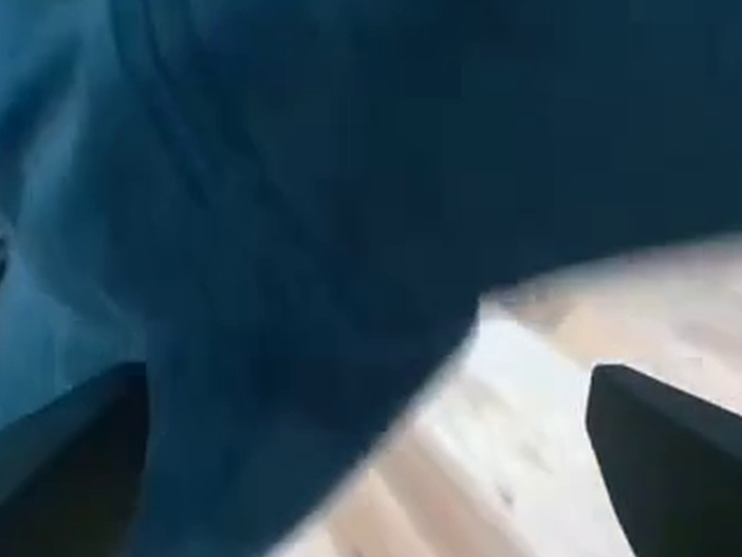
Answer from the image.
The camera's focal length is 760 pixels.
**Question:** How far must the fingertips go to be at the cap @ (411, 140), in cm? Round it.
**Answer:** 4 centimetres.

